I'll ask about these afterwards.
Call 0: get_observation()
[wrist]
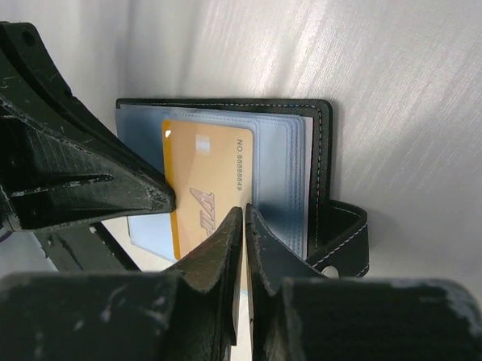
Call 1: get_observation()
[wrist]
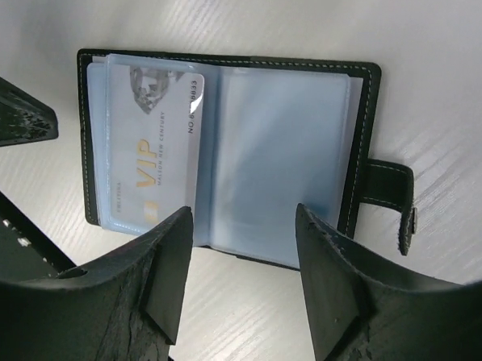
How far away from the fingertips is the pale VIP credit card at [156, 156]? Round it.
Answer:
The pale VIP credit card at [156, 156] is located 6cm from the end effector's fingertips.
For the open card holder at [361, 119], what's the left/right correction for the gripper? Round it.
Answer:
Compared with the fingertips, the open card holder at [361, 119] sits off to the side by 5cm to the right.
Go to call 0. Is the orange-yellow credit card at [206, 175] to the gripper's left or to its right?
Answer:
In the photo, the orange-yellow credit card at [206, 175] is found to the left of the gripper.
